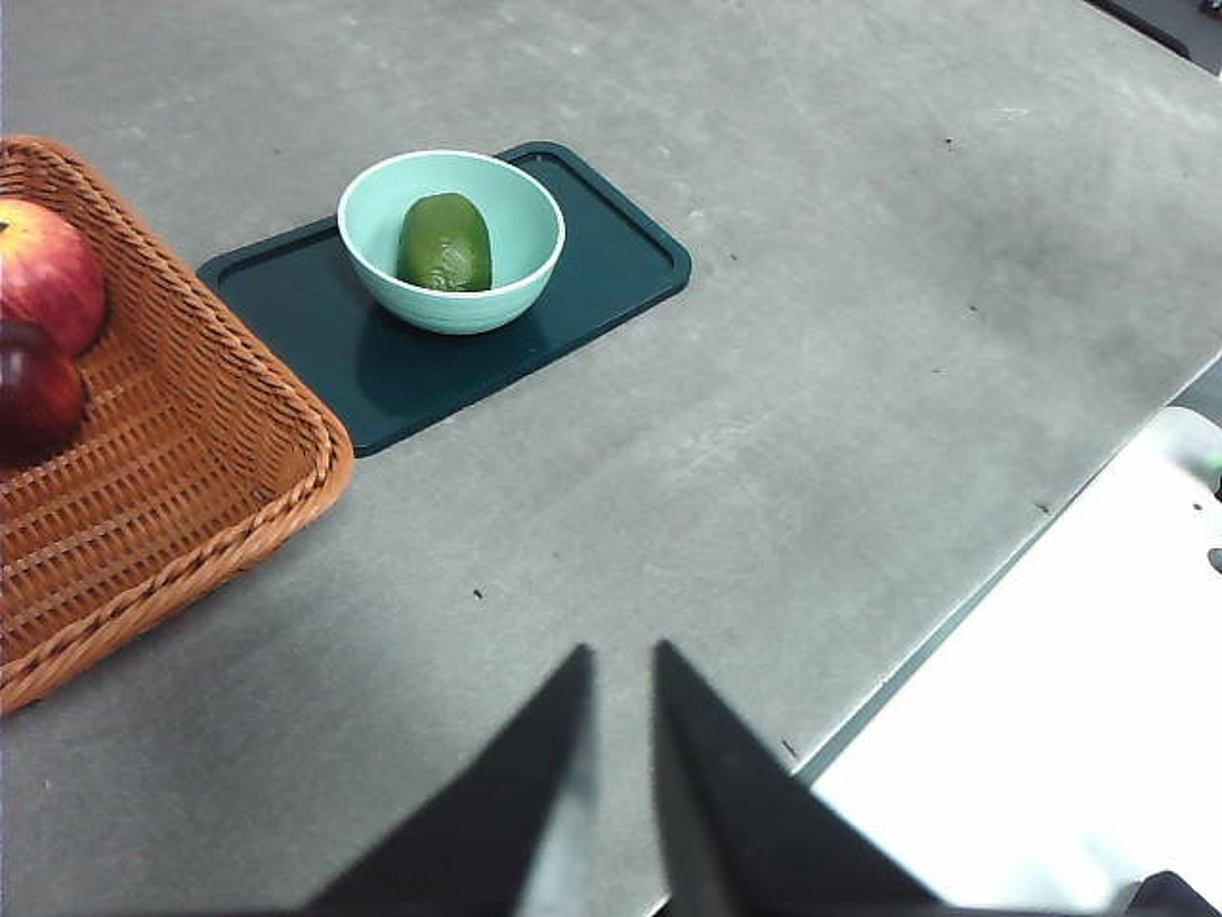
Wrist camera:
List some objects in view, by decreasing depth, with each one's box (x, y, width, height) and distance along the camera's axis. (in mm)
mint green bowl: [338, 151, 227, 183], 514 mm
green avocado: [397, 193, 96, 99], 483 mm
dark green tray: [199, 141, 492, 316], 477 mm
brown wicker basket: [0, 136, 353, 577], 420 mm
red apple: [0, 197, 105, 158], 397 mm
red apple: [0, 319, 84, 147], 375 mm

